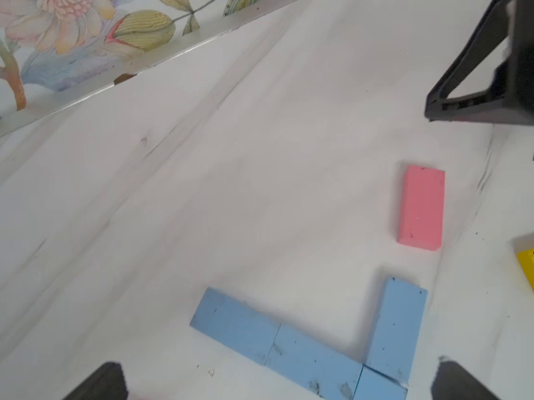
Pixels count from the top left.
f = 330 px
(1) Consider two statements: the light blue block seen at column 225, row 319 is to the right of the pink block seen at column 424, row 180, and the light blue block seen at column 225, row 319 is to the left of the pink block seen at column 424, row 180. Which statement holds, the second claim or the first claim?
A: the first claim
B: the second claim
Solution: B
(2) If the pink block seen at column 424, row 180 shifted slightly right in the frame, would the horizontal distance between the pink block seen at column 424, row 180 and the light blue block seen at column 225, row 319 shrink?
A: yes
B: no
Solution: B
